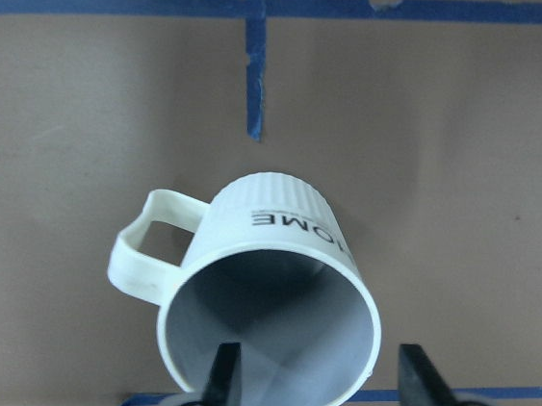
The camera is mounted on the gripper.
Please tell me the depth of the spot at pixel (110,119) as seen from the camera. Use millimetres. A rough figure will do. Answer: 254
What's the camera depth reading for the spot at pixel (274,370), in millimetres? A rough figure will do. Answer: 214
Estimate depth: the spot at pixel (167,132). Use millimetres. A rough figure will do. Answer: 257
